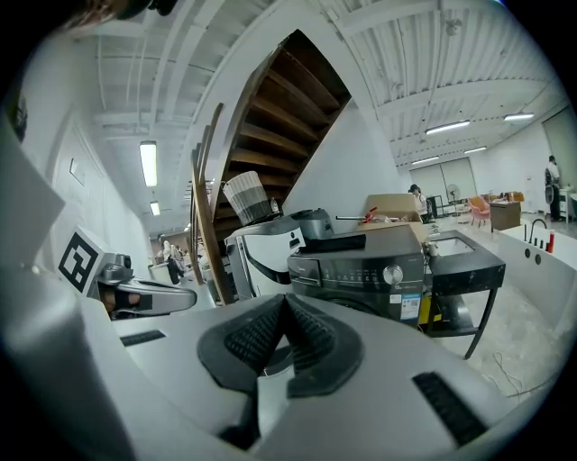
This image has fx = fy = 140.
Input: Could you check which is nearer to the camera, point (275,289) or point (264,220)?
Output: Point (275,289)
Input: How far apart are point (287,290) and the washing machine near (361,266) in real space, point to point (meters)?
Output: 0.684 m
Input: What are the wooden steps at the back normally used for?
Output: Walking between floors
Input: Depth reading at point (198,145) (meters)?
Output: 1.466 m
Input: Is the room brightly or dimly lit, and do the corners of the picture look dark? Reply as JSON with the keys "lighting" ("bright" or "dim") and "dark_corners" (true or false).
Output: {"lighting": "bright", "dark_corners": true}
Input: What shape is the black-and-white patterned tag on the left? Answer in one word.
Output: Square
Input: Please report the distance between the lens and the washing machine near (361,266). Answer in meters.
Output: 0.451 m
